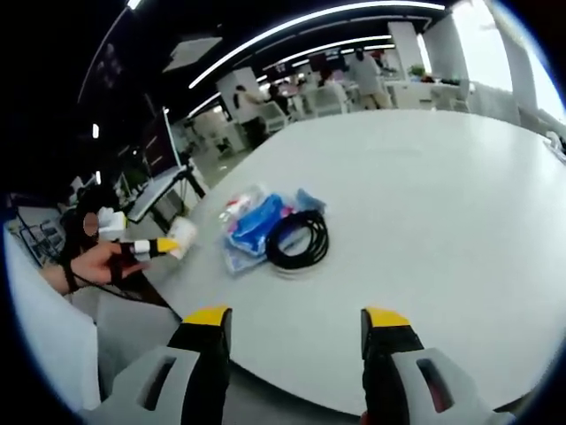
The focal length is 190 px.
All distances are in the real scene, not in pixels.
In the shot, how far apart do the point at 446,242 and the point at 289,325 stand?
0.855 feet

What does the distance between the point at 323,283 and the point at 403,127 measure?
0.680 meters

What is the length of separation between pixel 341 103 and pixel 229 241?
2.684 metres

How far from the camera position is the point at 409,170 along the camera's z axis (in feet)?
1.200

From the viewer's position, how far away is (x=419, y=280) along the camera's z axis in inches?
7.71

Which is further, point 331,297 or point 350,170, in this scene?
point 350,170

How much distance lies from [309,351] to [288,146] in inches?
29.41

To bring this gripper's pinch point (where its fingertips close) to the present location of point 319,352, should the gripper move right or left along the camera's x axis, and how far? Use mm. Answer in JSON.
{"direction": "right", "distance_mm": 21}

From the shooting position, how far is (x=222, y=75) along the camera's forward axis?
386.7cm

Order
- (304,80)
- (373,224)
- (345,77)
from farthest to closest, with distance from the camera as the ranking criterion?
(304,80)
(345,77)
(373,224)

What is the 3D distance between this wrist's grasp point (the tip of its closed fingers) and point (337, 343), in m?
0.112

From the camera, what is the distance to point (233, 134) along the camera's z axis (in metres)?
3.703

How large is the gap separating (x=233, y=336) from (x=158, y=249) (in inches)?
8.62

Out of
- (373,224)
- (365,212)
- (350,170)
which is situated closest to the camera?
(373,224)

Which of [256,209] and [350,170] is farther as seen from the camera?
[350,170]

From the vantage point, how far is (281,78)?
9.101 ft

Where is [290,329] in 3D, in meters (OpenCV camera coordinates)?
(-0.002, 0.142, 0.214)

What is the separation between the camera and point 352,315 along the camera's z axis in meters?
0.201

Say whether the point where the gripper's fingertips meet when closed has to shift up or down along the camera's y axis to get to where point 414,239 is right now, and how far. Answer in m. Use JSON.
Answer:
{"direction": "up", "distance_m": 0.027}

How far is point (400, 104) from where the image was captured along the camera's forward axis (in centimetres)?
217.5

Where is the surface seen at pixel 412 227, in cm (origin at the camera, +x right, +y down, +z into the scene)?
(19.6, 1.0, 25.9)

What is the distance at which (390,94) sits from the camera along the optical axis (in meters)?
2.127

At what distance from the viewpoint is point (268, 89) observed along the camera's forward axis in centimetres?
256.5

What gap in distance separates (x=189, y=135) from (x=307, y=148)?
540.8 centimetres

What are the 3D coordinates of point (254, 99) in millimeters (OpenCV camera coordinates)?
(-643, -2064, 2659)

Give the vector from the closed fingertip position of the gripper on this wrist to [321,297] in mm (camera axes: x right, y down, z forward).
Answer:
(28, 49, 108)

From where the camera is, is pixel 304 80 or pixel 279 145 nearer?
pixel 279 145
